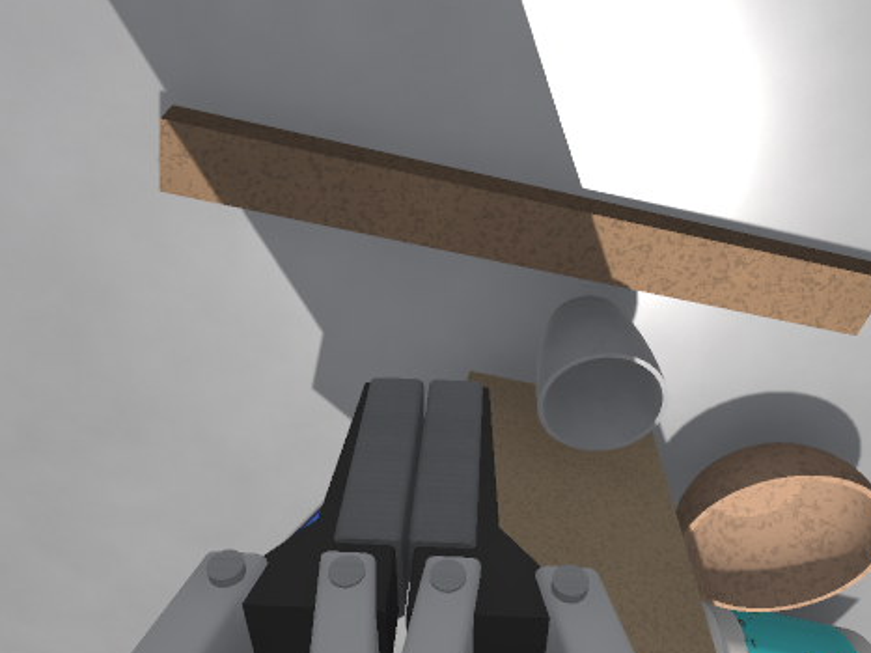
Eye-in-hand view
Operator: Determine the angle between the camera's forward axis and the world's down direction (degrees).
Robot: 36 deg.
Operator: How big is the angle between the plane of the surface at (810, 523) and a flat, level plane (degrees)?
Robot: 45 deg.
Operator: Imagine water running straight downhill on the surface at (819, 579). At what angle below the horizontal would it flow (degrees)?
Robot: 84 deg.
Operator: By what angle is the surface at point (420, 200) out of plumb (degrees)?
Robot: 90 deg.
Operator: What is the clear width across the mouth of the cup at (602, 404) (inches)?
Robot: 2 inches.
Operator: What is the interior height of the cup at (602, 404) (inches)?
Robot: 2 inches.
